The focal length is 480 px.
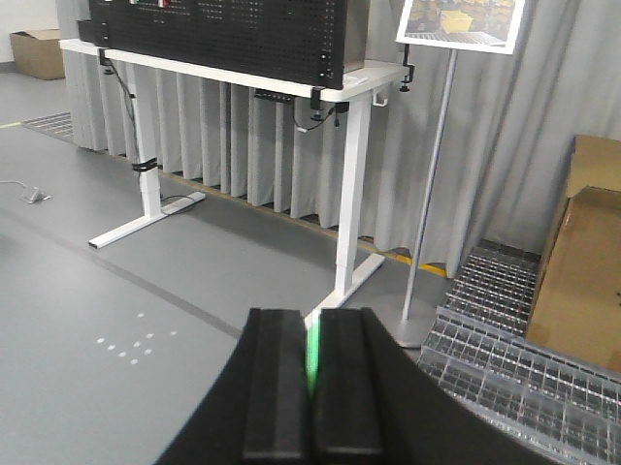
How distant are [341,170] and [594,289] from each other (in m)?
1.13

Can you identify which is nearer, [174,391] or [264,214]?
[174,391]

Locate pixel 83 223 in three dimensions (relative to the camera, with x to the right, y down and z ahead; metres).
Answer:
(-1.040, 0.022, 2.219)

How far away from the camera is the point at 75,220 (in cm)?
224.3

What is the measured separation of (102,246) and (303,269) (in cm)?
86.3

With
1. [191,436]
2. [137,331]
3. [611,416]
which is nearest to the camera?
[191,436]

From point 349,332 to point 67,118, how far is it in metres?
4.01

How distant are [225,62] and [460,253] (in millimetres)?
1139

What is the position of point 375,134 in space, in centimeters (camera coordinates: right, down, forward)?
(27.0, -34.4, 194.7)

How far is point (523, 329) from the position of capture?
1396 millimetres

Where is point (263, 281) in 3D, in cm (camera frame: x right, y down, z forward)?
(-18.2, 24.9, 188.3)

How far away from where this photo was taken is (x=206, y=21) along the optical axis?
1394 millimetres

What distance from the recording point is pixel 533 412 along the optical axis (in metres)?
1.23

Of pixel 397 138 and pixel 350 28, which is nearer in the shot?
pixel 350 28

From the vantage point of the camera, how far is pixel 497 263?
1.73 m

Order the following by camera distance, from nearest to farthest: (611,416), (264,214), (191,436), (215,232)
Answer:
(191,436) < (611,416) < (215,232) < (264,214)

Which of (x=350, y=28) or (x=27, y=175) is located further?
(x=27, y=175)

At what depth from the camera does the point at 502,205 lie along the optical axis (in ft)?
6.21

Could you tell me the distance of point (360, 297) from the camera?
182.1 centimetres

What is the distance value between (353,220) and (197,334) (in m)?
0.65

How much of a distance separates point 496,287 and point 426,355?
39.8cm

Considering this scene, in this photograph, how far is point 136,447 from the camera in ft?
4.01

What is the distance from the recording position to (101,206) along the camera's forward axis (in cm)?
237.3
